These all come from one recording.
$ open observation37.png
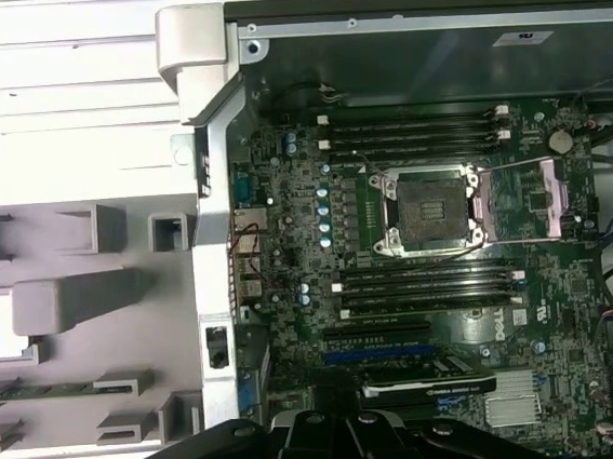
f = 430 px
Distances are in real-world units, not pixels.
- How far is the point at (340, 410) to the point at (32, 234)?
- 344mm
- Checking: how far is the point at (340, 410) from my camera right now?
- 128mm
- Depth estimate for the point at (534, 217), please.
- 362mm
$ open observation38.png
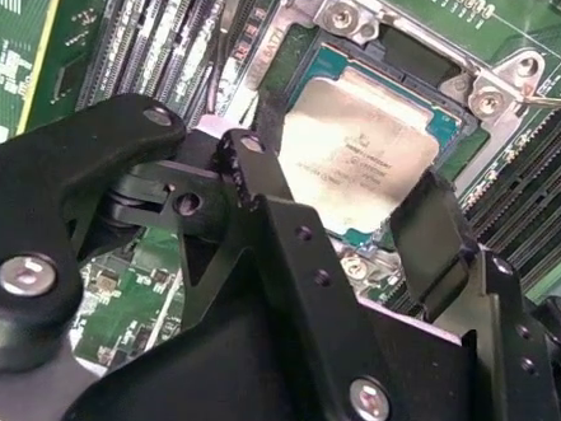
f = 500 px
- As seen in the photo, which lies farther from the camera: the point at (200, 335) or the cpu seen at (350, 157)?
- The cpu seen at (350, 157)
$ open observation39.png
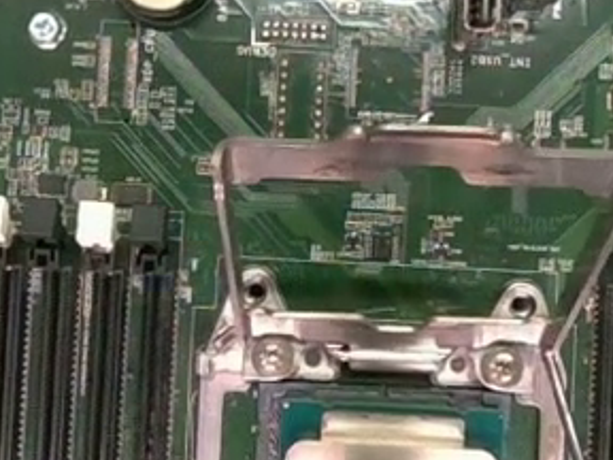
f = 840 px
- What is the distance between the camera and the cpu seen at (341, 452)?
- 166mm
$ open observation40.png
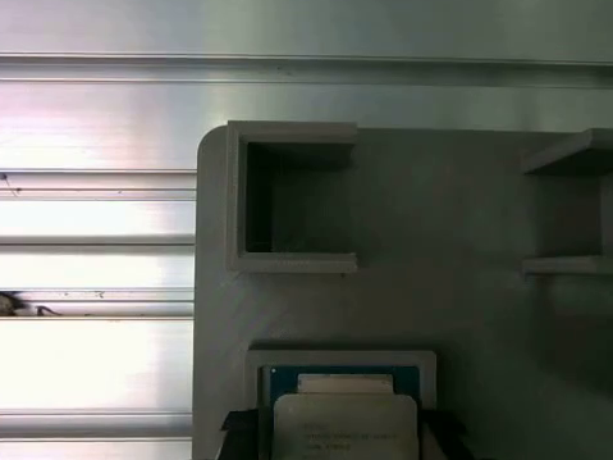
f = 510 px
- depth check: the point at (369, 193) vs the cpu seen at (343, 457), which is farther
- The point at (369, 193)
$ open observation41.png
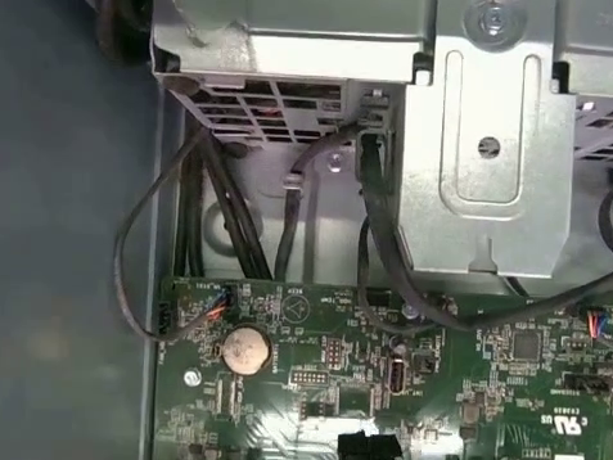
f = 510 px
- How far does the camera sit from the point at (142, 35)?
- 171mm
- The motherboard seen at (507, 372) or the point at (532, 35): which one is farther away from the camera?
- The motherboard seen at (507, 372)
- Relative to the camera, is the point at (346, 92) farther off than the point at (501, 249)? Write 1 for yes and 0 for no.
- 1
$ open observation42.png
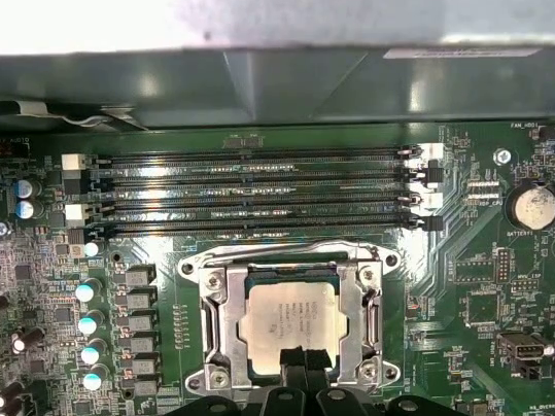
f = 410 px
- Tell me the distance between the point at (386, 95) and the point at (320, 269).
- 88mm
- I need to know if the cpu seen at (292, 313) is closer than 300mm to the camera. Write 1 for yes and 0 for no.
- 1
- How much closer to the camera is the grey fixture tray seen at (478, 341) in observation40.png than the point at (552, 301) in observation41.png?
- 43mm
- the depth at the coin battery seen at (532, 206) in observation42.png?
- 186mm
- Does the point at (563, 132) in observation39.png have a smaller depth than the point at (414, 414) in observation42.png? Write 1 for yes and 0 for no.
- 0
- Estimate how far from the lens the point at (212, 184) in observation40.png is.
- 165mm
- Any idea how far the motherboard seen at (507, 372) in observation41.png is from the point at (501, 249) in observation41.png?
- 102mm
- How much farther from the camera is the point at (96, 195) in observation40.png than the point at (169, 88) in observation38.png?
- 28mm
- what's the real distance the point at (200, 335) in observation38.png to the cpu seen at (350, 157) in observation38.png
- 83mm
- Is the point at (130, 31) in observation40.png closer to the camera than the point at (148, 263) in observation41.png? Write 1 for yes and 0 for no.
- 1
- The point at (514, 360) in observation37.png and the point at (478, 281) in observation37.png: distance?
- 74mm
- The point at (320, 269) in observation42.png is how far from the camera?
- 186mm
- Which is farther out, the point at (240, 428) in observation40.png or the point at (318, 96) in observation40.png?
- The point at (318, 96) in observation40.png
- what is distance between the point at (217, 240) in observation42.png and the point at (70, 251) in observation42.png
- 68mm
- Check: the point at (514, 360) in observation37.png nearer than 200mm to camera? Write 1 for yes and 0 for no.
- 0
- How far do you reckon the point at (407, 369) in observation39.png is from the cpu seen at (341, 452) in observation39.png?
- 21mm
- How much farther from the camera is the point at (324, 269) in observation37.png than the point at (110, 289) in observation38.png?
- 159mm
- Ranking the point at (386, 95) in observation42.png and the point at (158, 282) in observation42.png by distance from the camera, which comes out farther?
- The point at (158, 282) in observation42.png
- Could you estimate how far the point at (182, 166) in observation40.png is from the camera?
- 172mm
